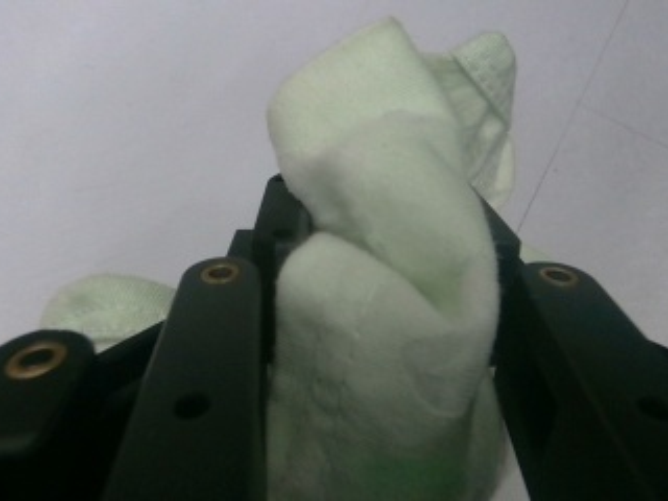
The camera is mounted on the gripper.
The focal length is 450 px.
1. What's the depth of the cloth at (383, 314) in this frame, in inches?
The camera is 3 in from the cloth at (383, 314).
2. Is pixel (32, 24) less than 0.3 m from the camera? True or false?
True.
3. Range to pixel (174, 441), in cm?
I'd say 5 cm.
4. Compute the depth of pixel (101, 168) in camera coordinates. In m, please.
Its depth is about 0.19 m.
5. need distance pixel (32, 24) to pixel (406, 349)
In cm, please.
Roughly 24 cm in a straight line.
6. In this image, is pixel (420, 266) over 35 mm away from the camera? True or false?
True.
